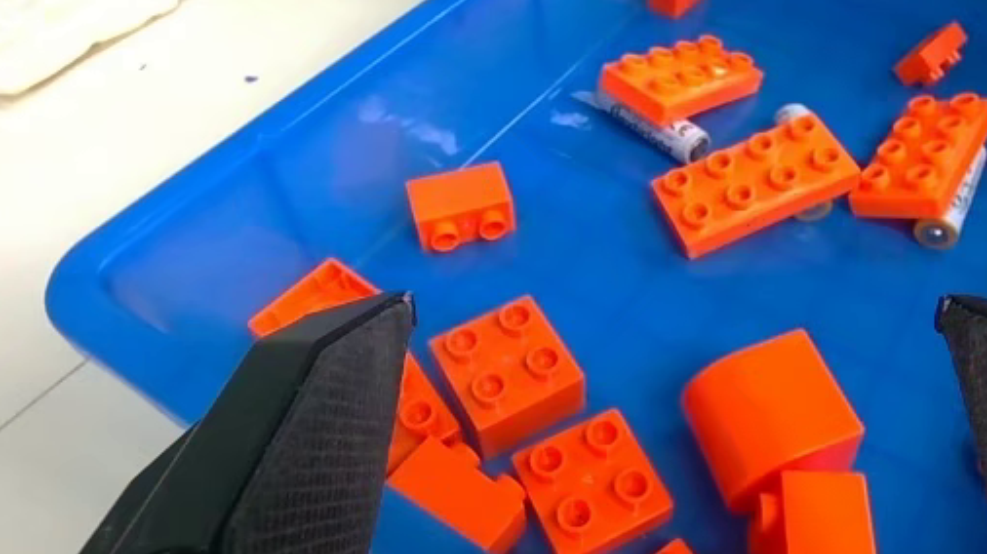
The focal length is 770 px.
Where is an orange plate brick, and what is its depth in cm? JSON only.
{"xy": [595, 490], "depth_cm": 18.2}
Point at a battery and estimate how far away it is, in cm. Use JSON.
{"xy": [681, 139], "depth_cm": 26.4}
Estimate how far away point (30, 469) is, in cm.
19.4
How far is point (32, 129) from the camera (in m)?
0.285
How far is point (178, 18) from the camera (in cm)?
33.2
